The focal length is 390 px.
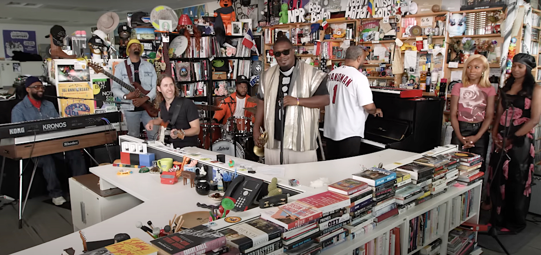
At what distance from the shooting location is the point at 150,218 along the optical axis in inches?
81.0

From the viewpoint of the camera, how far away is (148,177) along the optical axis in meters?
2.80

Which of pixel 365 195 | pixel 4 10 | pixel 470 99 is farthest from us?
pixel 4 10

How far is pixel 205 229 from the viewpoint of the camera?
1.40m

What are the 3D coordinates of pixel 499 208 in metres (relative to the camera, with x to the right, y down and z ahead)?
(2.19, 0.77, 3.69)

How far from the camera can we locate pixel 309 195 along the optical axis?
6.00 feet

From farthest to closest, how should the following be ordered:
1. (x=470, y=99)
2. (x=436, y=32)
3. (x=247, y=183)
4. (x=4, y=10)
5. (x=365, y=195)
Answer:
(x=4, y=10) > (x=436, y=32) > (x=470, y=99) > (x=247, y=183) > (x=365, y=195)

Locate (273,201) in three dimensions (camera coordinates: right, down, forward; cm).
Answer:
(2, 33, 175)

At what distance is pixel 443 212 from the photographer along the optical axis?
7.76 feet

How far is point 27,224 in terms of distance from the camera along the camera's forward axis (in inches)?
151

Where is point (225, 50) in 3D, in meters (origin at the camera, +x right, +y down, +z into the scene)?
(-0.80, -1.38, 6.89)

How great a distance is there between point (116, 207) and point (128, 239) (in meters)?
1.44

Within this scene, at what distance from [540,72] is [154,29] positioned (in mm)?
5249

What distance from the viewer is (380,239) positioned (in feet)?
6.20

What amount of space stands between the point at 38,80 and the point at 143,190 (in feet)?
9.30

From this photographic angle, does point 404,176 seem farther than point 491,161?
No

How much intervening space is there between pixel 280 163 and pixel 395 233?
3.79 ft

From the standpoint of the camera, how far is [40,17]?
11.1 metres

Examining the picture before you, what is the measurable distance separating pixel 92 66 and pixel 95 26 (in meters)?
9.15

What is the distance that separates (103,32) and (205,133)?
214 centimetres

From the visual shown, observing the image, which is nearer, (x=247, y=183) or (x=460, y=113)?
(x=247, y=183)

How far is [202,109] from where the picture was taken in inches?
220
